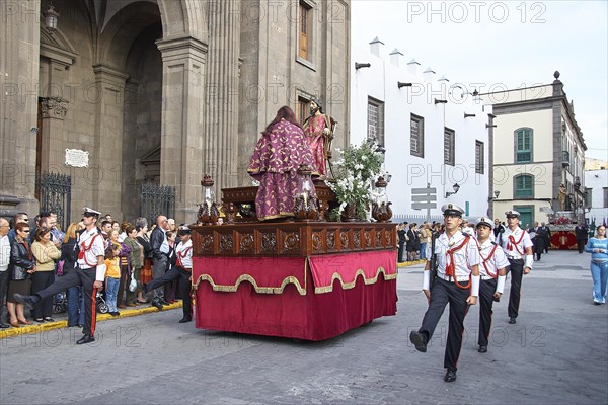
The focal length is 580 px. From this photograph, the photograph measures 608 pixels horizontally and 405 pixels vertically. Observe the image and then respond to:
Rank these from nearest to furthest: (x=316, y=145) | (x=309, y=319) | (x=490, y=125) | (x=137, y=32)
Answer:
(x=309, y=319), (x=316, y=145), (x=137, y=32), (x=490, y=125)

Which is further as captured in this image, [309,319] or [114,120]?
[114,120]

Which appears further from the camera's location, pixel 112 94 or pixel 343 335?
pixel 112 94

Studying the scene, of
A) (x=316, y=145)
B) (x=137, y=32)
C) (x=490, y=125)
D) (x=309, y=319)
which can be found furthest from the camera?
(x=490, y=125)

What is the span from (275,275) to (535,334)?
14.0 ft

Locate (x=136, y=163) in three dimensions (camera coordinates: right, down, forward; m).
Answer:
(-6.42, -1.49, 22.14)

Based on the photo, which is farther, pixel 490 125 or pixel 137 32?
pixel 490 125

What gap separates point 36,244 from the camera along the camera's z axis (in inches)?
390

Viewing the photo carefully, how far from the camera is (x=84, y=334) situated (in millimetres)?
8500

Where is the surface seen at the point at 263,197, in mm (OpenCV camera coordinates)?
(-617, -70, 8914)

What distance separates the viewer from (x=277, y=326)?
328 inches

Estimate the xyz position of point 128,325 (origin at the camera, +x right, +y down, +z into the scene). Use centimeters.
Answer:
(-308, 216, 1012)

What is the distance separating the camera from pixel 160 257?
12.3 metres

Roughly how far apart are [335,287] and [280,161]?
6.83 ft

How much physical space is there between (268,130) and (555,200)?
1938 inches

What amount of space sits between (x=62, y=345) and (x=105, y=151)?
13954 millimetres

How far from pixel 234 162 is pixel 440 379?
12738 millimetres

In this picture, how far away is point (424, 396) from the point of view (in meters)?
5.75

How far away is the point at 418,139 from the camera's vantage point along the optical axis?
3406cm

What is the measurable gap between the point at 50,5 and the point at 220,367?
14.7 meters

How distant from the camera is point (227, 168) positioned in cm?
1798

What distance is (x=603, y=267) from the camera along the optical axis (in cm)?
1270

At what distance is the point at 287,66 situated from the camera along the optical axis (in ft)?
68.0
